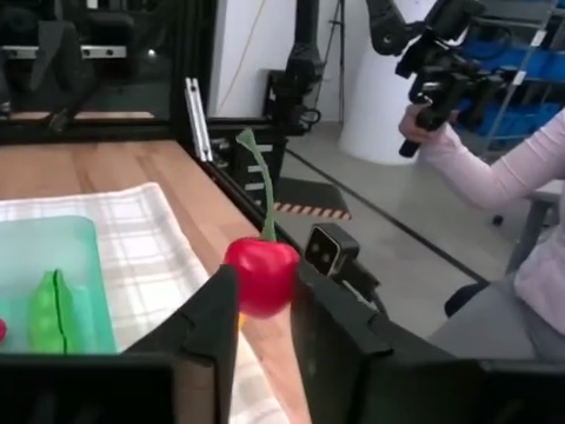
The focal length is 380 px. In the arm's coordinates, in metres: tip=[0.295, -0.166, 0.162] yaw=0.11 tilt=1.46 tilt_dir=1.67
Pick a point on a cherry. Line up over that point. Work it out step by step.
Cherry: pixel (261, 277)
Spot straight below the gripper: (265, 282)
Gap right in the image ≈ -0.001 m
Gap up in the image ≈ 0.000 m
Image right, in the arm's axes = (cos(yaw), sin(yaw)) = (cos(0.11), sin(0.11)) = (0.994, 0.110)
Image up, in the arm's axes = (-sin(yaw), cos(yaw)) = (-0.110, 0.994)
Move = gap right × image right + gap up × image up = -0.001 × (0.994, 0.110) + 0.000 × (-0.110, 0.994) = (-0.001, 0.000) m
Target = tip + move = (0.295, -0.166) + (-0.001, 0.000) = (0.294, -0.166) m
Distance to move = √((-0.001)² + 0.000²) = 0.001 m
Lined up before the move (within 0.02 m)? 0.001 < 0.02, so yes
